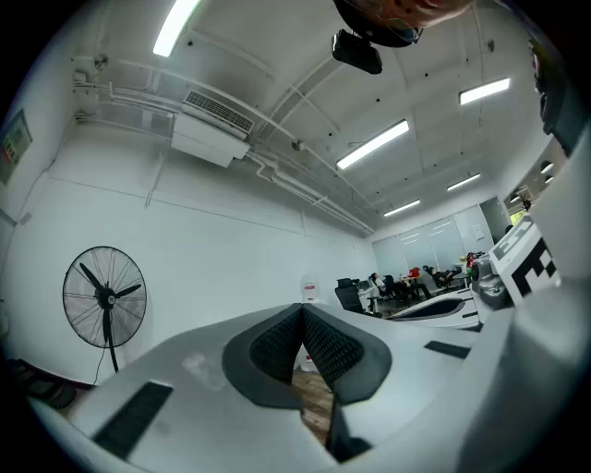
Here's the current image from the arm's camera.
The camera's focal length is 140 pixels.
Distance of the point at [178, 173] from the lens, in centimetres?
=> 137.1cm
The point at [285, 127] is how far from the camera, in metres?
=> 1.945m
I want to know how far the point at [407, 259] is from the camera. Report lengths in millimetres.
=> 4212mm
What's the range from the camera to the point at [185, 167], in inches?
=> 57.0in
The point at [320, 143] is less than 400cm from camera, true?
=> yep
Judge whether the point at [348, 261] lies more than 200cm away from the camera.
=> yep
